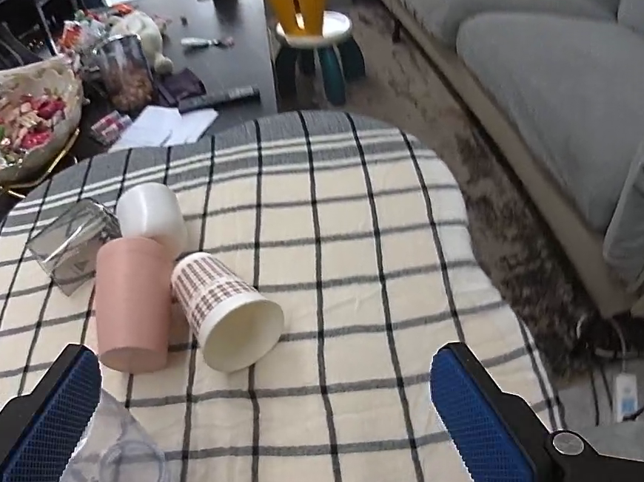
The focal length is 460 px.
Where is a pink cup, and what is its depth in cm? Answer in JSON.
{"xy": [132, 276], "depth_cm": 37.8}
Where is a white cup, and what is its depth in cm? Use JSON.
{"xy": [149, 208], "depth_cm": 43.6}
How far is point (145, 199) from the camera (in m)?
0.44
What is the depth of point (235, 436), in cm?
32.7
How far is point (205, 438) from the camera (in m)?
0.33
